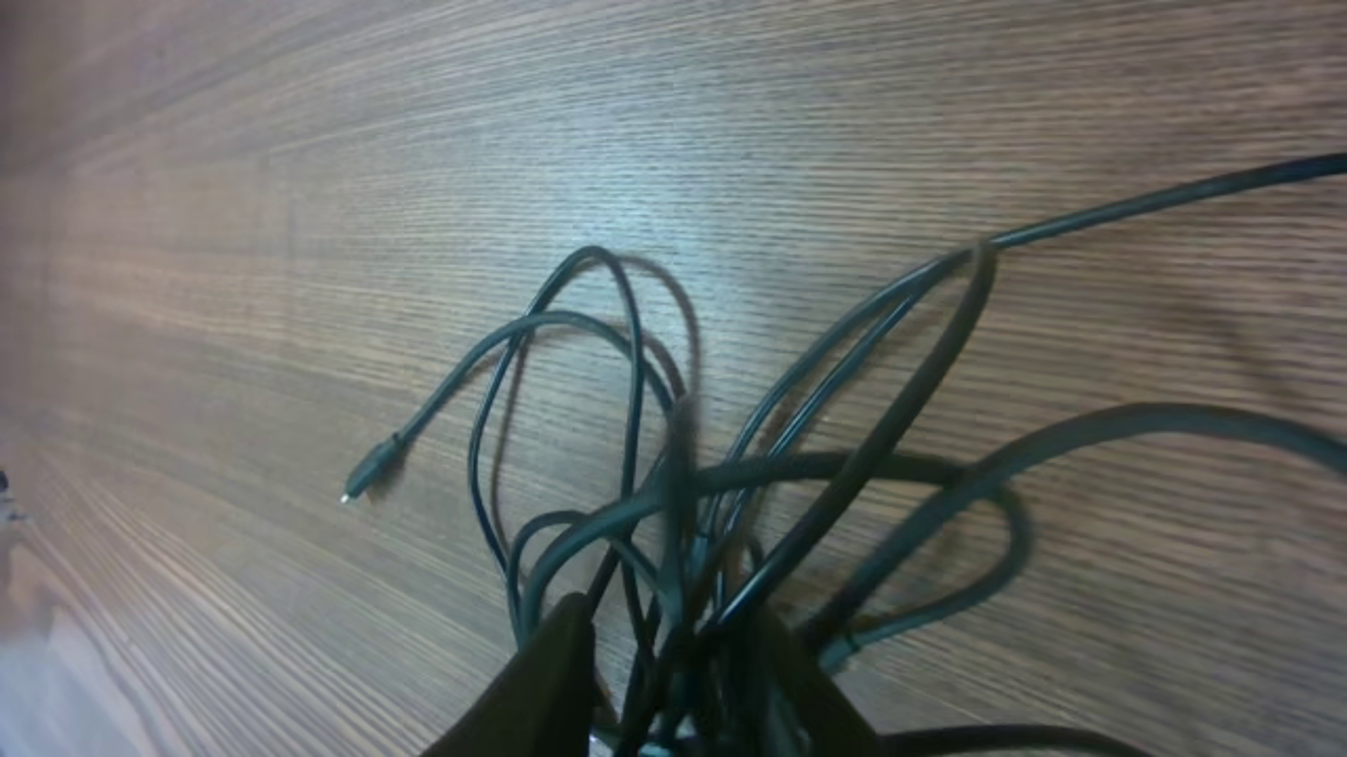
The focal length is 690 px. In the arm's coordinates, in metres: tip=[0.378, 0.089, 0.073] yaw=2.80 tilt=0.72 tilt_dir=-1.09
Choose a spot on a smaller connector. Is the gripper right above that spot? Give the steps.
Smaller connector: pixel (367, 472)
Going straight down, the gripper lands at: (857, 530)
Error right in the picture ≈ -0.205 m
Error up in the picture ≈ 0.003 m
Picture right, in the arm's axes = (cos(yaw), sin(yaw)) = (cos(2.80), sin(2.80)) = (-0.942, 0.335)
Picture up, in the arm's axes = (-sin(yaw), cos(yaw)) = (-0.335, -0.942)
Move = error right × picture right + error up × picture up = -0.205 × (-0.942, 0.335) + 0.003 × (-0.335, -0.942) = (0.192, -0.072) m
New position = tip + move = (0.378, 0.089) + (0.192, -0.072) = (0.570, 0.017) m
Distance to move = √(0.192² + (-0.072)²) = 0.205 m
Lined up (within 0.02 m)? 0.205 ≥ 0.02, so no
